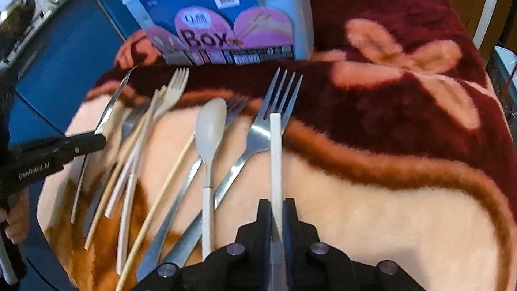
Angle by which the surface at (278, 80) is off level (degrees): 0 degrees
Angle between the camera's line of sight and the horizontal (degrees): 57 degrees
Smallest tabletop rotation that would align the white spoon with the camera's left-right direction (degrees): 87 degrees
